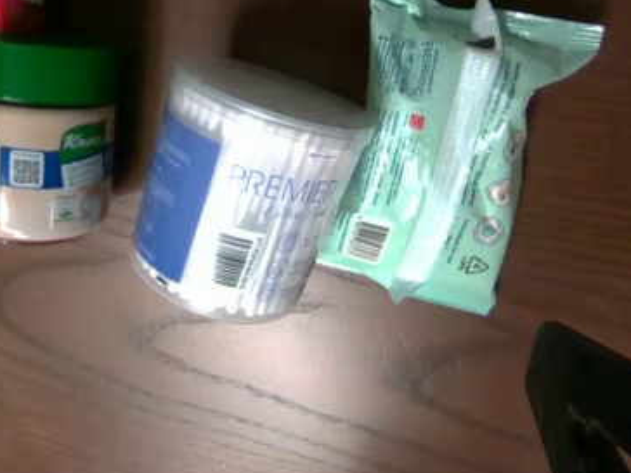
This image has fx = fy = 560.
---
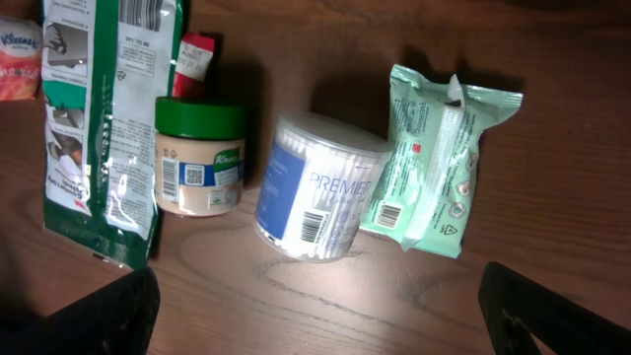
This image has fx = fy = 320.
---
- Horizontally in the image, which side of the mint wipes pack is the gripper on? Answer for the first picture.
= left
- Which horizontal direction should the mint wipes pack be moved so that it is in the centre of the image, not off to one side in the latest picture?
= left
